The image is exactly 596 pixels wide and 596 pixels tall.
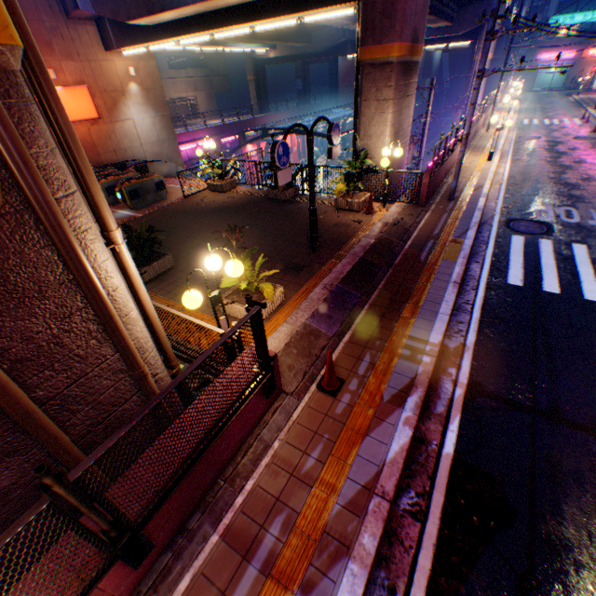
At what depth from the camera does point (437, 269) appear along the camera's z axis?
805cm

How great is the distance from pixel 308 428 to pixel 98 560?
2.84m

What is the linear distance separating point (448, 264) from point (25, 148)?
8644 millimetres

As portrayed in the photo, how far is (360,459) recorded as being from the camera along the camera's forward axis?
4.22 meters

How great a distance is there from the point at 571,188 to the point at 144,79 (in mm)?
24555

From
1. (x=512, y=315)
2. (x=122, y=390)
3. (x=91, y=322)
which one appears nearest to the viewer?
(x=91, y=322)

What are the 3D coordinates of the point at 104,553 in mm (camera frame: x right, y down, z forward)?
(-1783, 2359, 2750)

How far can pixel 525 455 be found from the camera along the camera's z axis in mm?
4312

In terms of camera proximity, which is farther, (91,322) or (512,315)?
(512,315)

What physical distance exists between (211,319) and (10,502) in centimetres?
401

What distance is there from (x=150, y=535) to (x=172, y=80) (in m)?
58.5

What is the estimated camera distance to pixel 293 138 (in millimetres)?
41344

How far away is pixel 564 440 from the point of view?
444cm

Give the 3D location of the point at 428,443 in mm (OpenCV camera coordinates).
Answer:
(1990, 2216, 4531)

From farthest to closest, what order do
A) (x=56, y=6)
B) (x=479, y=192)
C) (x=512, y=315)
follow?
1. (x=56, y=6)
2. (x=479, y=192)
3. (x=512, y=315)

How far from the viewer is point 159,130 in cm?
2100

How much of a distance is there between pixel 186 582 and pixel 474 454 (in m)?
4.05

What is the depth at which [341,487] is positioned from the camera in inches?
155

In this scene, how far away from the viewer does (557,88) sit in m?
53.5

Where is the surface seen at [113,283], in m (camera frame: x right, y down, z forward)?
(-2.30, -0.18, 3.71)

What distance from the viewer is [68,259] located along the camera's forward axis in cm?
293

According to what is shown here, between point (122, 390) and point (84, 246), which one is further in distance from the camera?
point (122, 390)

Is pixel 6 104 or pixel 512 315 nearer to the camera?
pixel 6 104
